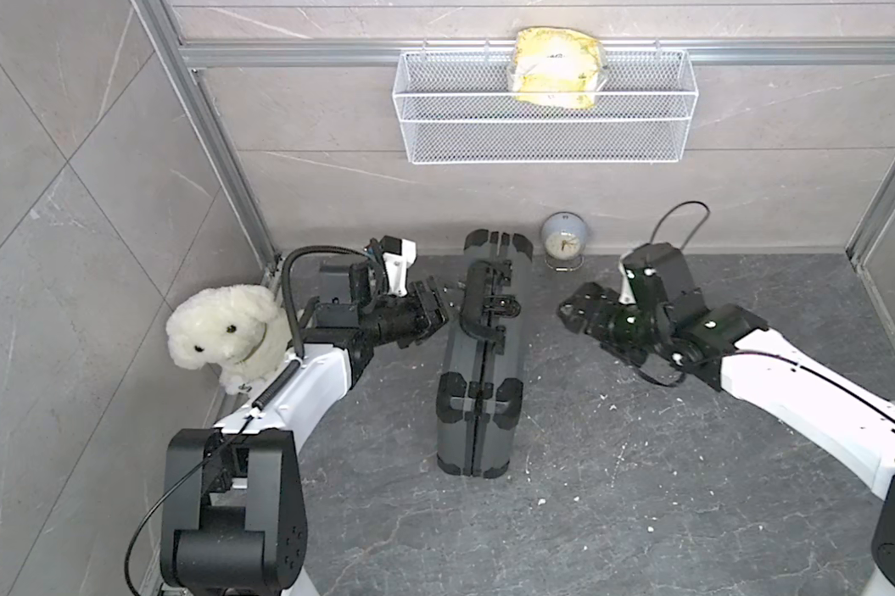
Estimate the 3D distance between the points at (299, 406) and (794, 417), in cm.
44.6
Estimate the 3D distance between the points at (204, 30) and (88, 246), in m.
0.376
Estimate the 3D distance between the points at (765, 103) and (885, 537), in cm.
74.9
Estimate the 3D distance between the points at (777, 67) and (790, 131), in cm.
13.1
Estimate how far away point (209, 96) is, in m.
1.004
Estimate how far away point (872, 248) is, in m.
1.245
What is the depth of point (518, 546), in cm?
87.2
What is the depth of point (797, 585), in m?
0.836
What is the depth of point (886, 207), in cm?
115.0
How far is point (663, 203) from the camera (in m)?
0.662
